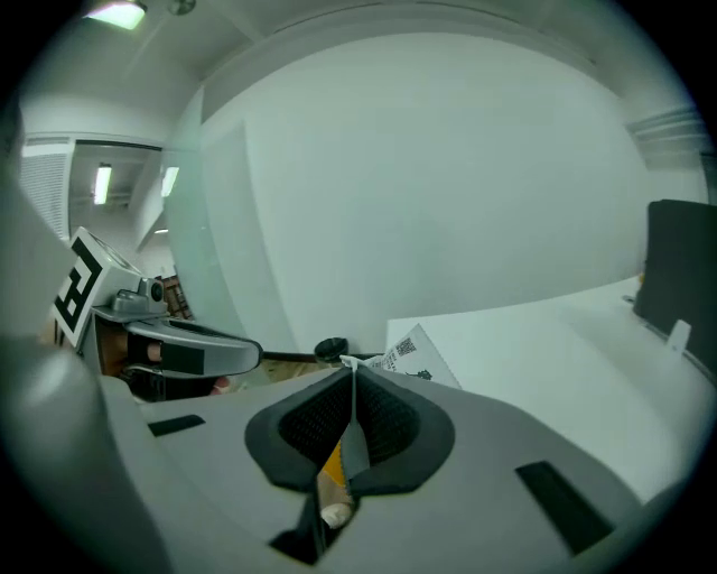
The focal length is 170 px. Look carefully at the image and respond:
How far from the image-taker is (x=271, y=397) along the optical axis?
63mm

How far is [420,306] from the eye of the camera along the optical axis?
1.077 metres

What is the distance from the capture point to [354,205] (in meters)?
0.985

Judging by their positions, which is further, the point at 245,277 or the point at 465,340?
the point at 245,277

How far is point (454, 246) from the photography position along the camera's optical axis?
3.046ft

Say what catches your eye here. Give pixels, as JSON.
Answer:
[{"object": "thin printed paper scrap", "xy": [404, 357]}]

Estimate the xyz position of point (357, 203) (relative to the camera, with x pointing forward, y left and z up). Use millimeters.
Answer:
(976, -3, 487)

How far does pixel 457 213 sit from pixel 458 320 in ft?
2.677

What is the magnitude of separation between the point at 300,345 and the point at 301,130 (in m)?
1.662

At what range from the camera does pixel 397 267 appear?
1.036m

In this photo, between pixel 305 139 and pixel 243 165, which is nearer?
pixel 305 139

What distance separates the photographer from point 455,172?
80.7cm

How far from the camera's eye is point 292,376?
1.269 m

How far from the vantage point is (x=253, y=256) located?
48.65 inches

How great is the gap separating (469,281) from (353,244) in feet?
2.570

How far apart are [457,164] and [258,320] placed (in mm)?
1930

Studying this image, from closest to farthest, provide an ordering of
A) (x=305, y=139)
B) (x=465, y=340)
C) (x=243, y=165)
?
(x=465, y=340) < (x=305, y=139) < (x=243, y=165)

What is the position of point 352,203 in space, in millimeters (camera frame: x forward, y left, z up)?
(983, 31, 490)
